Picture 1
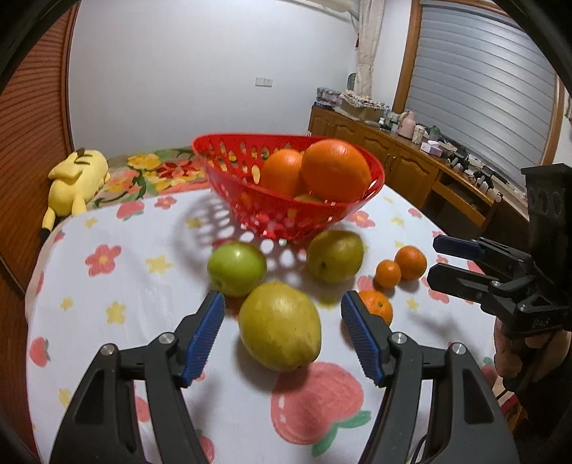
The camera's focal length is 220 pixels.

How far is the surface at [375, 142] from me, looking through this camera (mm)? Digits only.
1480
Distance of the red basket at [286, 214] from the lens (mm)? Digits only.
195
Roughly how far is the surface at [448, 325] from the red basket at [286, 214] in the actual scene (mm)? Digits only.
237
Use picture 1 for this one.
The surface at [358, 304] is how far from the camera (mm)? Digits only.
97
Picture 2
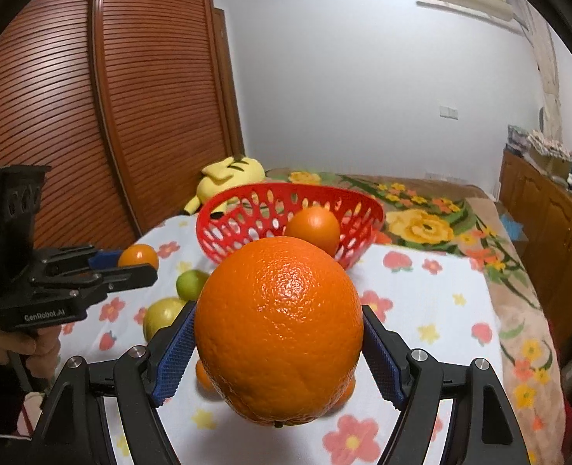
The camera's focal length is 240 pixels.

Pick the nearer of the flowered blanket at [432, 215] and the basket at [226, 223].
basket
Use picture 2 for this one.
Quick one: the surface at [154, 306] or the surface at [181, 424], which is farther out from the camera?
surface at [154, 306]
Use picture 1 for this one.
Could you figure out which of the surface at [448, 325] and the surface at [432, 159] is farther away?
surface at [432, 159]
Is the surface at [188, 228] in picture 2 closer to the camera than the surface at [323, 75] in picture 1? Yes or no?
yes
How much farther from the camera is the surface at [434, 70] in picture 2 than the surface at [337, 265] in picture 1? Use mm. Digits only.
1089
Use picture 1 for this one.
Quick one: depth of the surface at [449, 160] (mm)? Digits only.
1164
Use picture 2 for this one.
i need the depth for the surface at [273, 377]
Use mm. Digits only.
68
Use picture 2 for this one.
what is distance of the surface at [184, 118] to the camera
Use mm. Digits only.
951
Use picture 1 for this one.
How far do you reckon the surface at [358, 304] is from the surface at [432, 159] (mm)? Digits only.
1449
